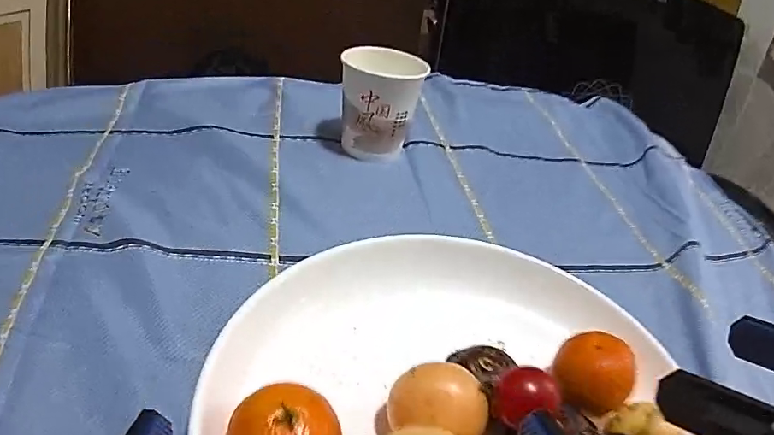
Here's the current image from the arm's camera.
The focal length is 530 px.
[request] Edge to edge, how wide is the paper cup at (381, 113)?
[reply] 6 cm
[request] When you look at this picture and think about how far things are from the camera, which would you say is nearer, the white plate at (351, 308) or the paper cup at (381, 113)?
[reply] the white plate
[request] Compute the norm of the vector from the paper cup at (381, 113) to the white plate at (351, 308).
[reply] 20 cm
